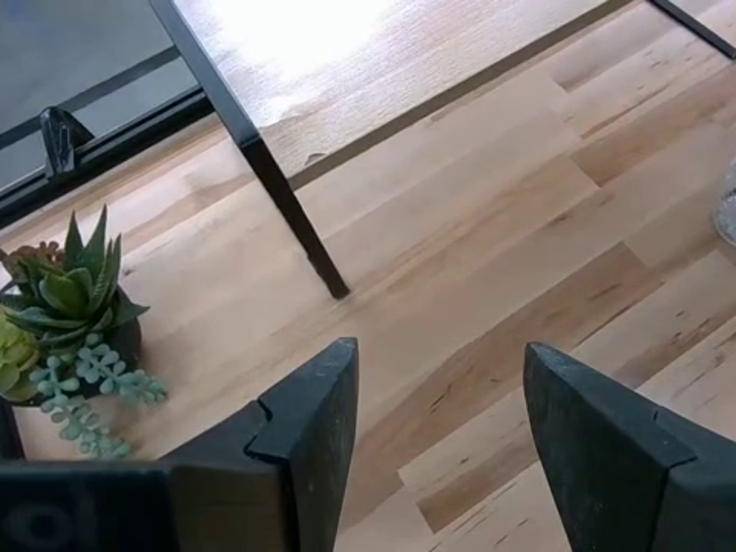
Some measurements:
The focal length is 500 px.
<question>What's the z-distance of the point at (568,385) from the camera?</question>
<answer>8.1 cm</answer>
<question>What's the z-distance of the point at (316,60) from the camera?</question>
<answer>27.7 cm</answer>
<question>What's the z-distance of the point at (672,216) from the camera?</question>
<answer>36.0 cm</answer>
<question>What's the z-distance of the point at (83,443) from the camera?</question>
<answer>34.5 cm</answer>
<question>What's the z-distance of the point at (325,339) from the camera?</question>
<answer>36.7 cm</answer>
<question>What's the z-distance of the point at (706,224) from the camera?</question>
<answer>35.3 cm</answer>
